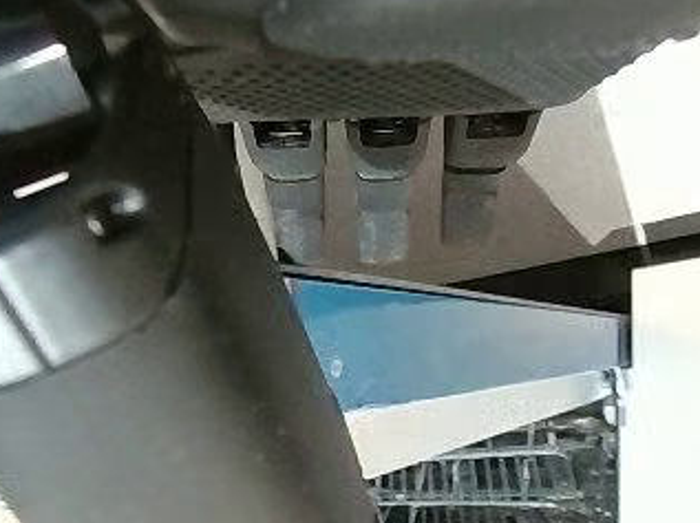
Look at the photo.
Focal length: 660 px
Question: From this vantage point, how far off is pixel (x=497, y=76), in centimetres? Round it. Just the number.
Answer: 8

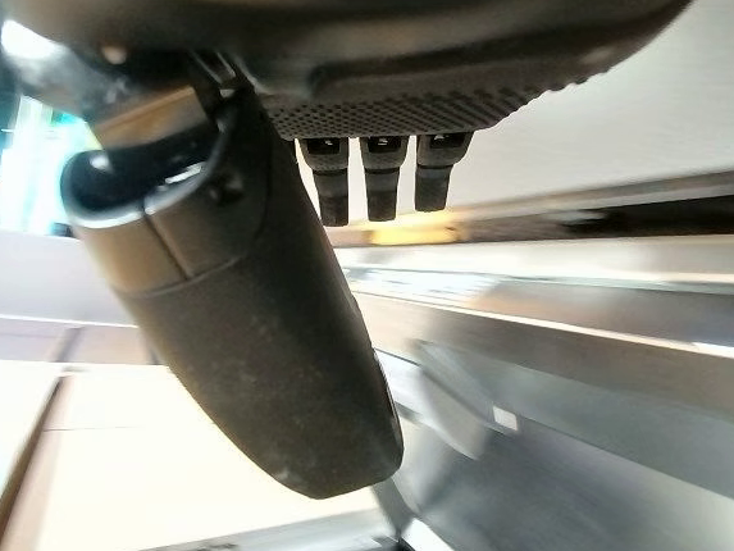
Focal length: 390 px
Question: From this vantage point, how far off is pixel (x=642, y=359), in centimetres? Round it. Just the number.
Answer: 11

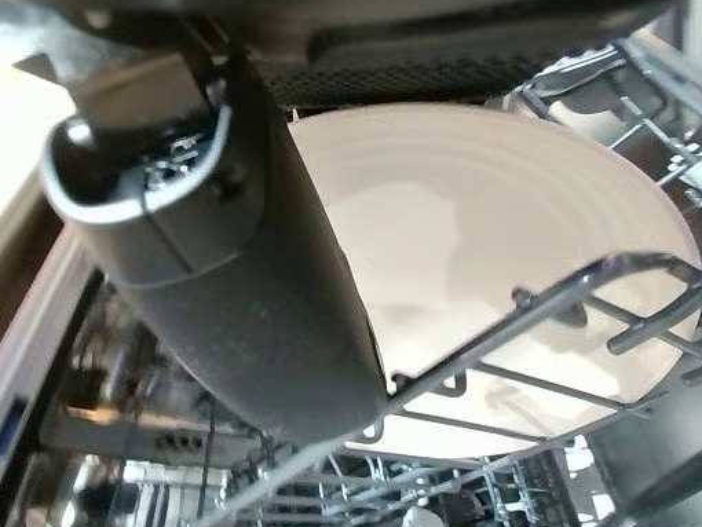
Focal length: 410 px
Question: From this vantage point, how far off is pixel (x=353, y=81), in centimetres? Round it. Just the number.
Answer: 7

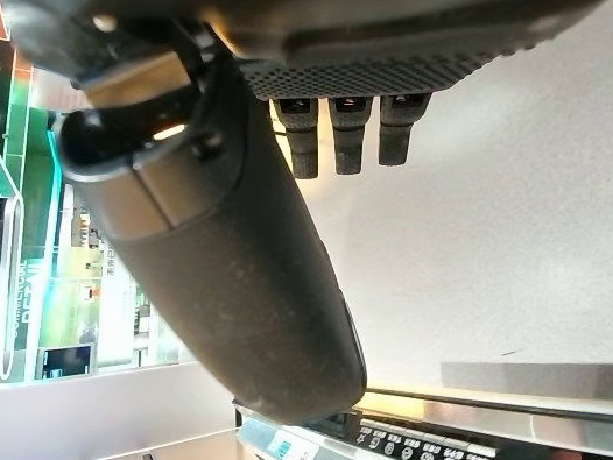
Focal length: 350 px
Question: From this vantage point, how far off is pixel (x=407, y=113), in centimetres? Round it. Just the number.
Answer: 13

